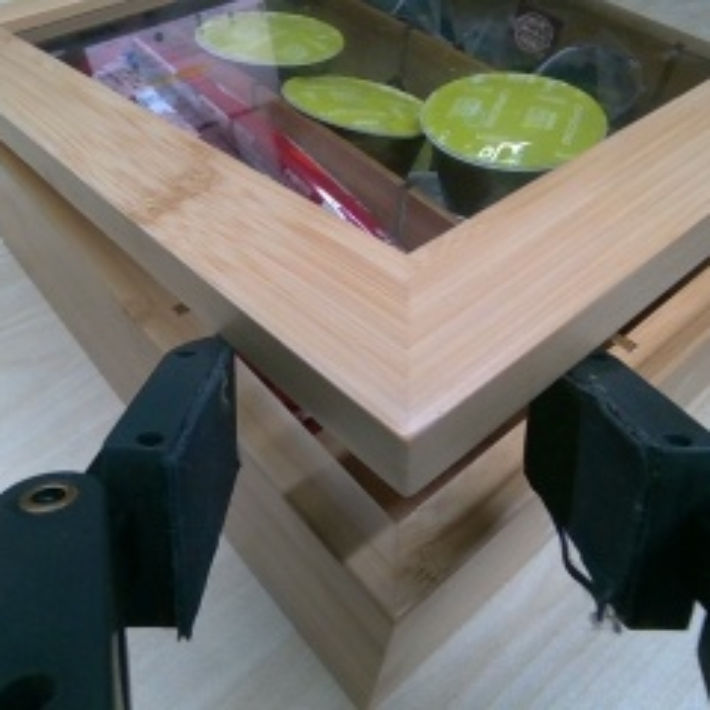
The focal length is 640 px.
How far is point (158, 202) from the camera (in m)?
0.11
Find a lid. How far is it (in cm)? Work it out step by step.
Location: (513, 122)
Edge pixels: (421, 122), (604, 122)
Size in pixels = 604 - 421 = 183 px
True size: about 5.2 cm
Distance from the camera = focal length * true size / size in pixels = 640 * 5.2 / 183 = 18.2 cm
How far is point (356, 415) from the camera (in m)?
0.08
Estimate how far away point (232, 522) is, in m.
0.17
